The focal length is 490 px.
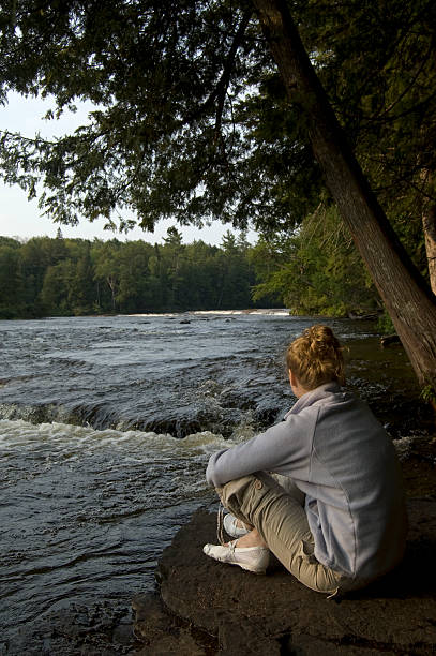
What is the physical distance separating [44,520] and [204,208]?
258 inches

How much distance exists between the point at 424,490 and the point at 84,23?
6.93 m

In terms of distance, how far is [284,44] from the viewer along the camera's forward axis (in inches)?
231

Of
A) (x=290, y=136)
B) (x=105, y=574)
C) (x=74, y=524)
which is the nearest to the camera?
(x=105, y=574)

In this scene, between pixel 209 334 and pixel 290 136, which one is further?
pixel 209 334

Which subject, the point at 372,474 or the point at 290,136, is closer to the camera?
the point at 372,474

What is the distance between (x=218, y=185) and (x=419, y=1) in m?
4.20

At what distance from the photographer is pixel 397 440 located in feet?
20.6

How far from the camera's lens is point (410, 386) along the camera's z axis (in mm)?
8789

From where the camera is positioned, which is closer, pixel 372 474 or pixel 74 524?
pixel 372 474

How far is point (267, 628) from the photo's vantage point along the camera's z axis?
7.57ft

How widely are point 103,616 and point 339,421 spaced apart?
178cm

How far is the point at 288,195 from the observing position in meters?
8.33

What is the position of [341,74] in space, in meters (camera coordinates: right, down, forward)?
(1.82, -3.75, 7.29)

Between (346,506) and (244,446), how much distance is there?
0.55 m

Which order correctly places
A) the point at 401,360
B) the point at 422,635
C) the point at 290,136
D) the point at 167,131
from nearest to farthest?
the point at 422,635 → the point at 290,136 → the point at 167,131 → the point at 401,360

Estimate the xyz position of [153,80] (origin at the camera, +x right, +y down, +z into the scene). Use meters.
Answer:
(-0.98, -3.75, 7.48)

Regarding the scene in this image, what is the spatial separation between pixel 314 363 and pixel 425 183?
6.67 metres

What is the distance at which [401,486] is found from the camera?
232 cm

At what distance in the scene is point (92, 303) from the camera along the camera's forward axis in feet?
261

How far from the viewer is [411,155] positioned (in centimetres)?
720

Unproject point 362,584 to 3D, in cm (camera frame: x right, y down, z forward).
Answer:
(69, 123, 236)

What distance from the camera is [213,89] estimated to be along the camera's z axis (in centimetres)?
830
